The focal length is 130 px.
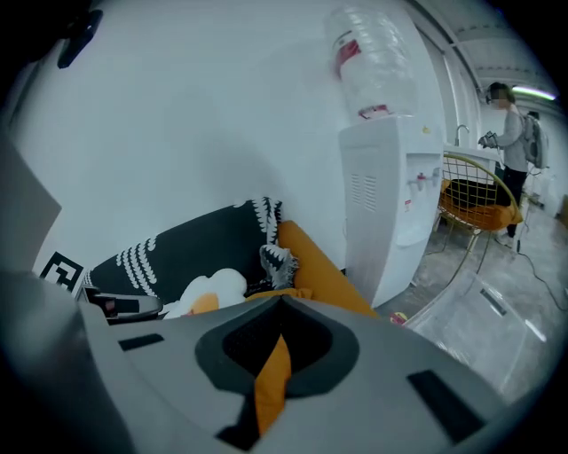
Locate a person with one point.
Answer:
[509,133]

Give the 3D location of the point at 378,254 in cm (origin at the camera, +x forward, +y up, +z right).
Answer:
(44.8, -9.2, 35.8)

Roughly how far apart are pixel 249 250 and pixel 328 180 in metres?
0.413

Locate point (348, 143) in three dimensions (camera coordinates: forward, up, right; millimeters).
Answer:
(412, 318, 232)

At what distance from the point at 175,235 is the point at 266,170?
40.3cm

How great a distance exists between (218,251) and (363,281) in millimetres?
672

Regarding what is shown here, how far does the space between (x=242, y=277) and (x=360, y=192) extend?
0.513m

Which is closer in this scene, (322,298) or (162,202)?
(322,298)

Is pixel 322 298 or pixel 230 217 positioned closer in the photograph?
pixel 322 298

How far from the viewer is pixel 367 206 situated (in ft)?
1.449

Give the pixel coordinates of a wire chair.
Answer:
(469, 191)

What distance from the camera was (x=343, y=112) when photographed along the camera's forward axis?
1.334 feet

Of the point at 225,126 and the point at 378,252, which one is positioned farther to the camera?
the point at 378,252

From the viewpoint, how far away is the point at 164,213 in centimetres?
40.4

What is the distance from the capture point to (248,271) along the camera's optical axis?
1.483ft

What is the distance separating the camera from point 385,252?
405mm

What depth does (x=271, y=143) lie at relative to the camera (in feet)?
1.351

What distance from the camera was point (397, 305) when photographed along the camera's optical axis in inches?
21.40

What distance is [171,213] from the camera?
41.2cm
